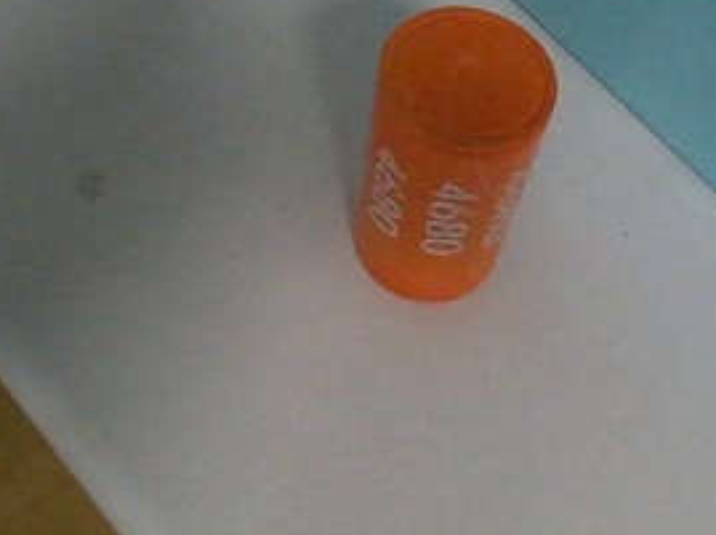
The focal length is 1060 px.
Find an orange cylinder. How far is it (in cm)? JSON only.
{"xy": [464, 97], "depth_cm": 26.4}
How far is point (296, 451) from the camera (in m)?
0.30
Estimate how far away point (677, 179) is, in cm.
36.5
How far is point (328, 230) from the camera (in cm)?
33.6
